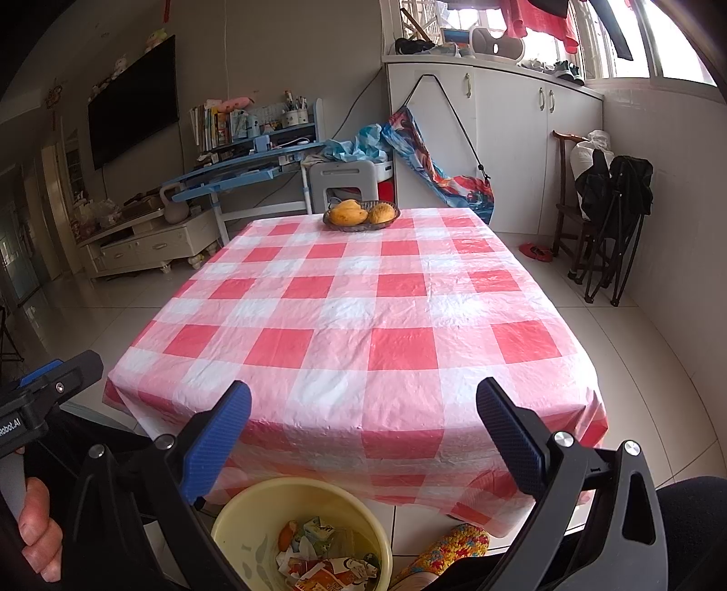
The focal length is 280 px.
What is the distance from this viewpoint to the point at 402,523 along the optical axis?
16.37 inches

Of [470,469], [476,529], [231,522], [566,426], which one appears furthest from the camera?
[476,529]

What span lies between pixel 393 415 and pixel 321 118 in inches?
59.51

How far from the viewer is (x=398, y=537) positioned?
39.2cm

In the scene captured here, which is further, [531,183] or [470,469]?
[531,183]

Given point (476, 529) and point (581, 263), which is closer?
point (476, 529)

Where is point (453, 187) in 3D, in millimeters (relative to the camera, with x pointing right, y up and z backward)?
(409, 535, -1152)

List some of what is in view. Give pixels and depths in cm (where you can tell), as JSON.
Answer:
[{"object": "folded black chair", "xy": [614, 218]}, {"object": "blue desk", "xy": [232, 175], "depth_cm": 101.8}, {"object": "wrappers", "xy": [318, 555]}, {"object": "red-and-white checked cloth", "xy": [364, 309], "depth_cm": 28.8}]

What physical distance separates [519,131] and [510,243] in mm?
608

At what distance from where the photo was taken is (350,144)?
1.145 meters

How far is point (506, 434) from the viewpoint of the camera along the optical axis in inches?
3.14

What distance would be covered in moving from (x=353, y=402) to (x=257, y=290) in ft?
0.702

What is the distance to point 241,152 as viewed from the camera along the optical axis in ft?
4.428

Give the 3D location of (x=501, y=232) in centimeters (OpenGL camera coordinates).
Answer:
(73.0, 38.2, -131.6)

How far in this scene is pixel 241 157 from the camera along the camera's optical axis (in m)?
0.979

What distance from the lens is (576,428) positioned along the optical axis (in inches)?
6.43

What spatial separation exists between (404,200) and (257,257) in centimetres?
102.1

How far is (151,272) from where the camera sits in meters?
1.578
